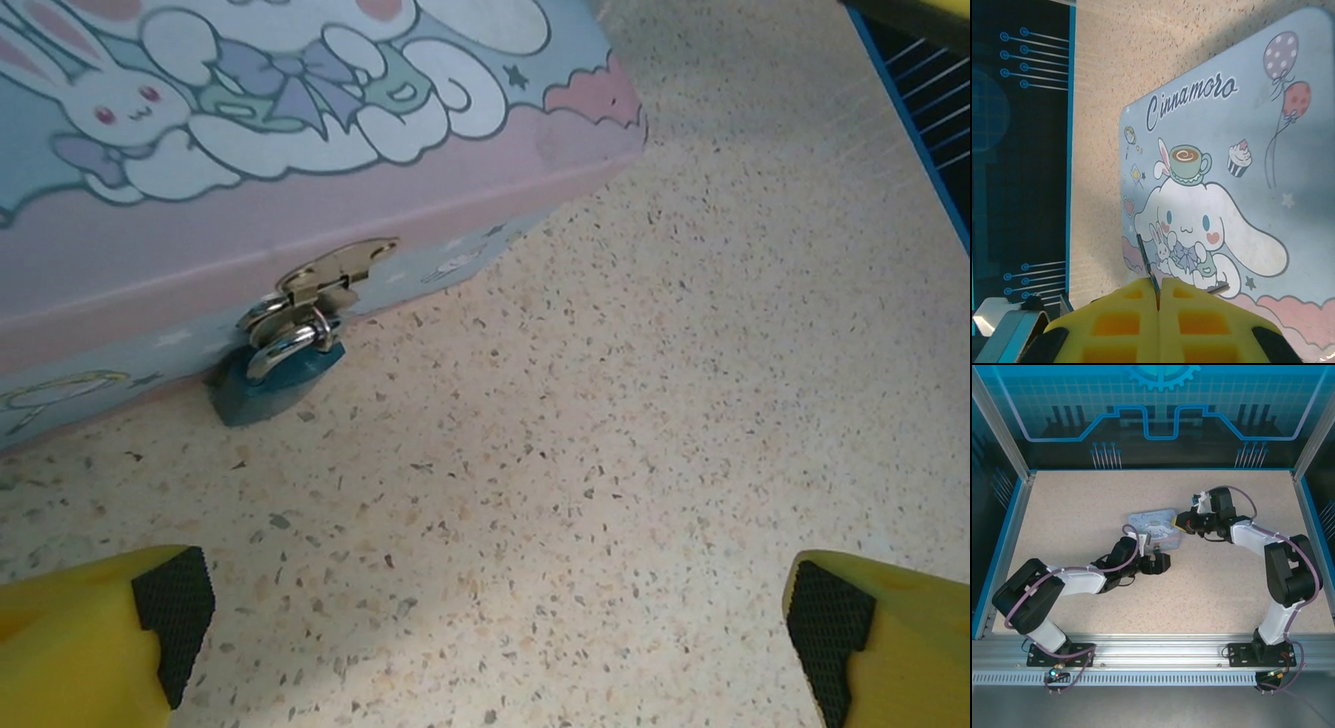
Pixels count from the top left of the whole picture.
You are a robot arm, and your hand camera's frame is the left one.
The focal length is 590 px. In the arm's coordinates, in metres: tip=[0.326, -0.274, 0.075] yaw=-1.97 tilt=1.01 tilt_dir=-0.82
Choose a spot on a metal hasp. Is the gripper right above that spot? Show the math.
Metal hasp: at (337, 273)
Spot straight below the gripper: (350, 591)
Error right in the picture ≈ -0.031 m
Error up in the picture ≈ 0.047 m
Picture right, in the arm's axes = (cos(yaw), sin(yaw)) = (cos(-1.97), sin(-1.97)) = (-0.389, -0.921)
Picture up, in the arm's axes = (-sin(yaw), cos(yaw)) = (0.921, -0.389)
Move = error right × picture right + error up × picture up = -0.031 × (-0.389, -0.921) + 0.047 × (0.921, -0.389) = (0.055, 0.010) m
New position = tip + move = (0.326, -0.274) + (0.055, 0.010) = (0.381, -0.264) m
Length of the move = √(0.055² + 0.010²) = 0.056 m
Lined up (within 0.02 m)? 0.056 ≥ 0.02, so no
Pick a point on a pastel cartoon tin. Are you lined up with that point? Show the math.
Pastel cartoon tin: at (303, 167)
Spot straight below the gripper: (350, 591)
Error right in the picture ≈ -0.041 m
Error up in the picture ≈ 0.053 m
Picture right, in the arm's axes = (cos(yaw), sin(yaw)) = (cos(-1.97), sin(-1.97)) = (-0.389, -0.921)
Picture up, in the arm's axes = (-sin(yaw), cos(yaw)) = (0.921, -0.389)
Move = error right × picture right + error up × picture up = -0.041 × (-0.389, -0.921) + 0.053 × (0.921, -0.389) = (0.065, 0.017) m
New position = tip + move = (0.326, -0.274) + (0.065, 0.017) = (0.391, -0.257) m
Length of the move = √(0.065² + 0.017²) = 0.067 m
Lined up (within 0.02 m)? 0.067 ≥ 0.02, so no
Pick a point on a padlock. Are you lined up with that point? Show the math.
Padlock: at (278, 375)
Spot straight below the gripper: (350, 591)
Error right in the picture ≈ -0.031 m
Error up in the picture ≈ 0.040 m
Picture right, in the arm's axes = (cos(yaw), sin(yaw)) = (cos(-1.97), sin(-1.97)) = (-0.389, -0.921)
Picture up, in the arm's axes = (-sin(yaw), cos(yaw)) = (0.921, -0.389)
Move = error right × picture right + error up × picture up = -0.031 × (-0.389, -0.921) + 0.040 × (0.921, -0.389) = (0.049, 0.013) m
New position = tip + move = (0.326, -0.274) + (0.049, 0.013) = (0.375, -0.261) m
Length of the move = √(0.049² + 0.013²) = 0.051 m
Lined up (within 0.02 m)? 0.051 ≥ 0.02, so no
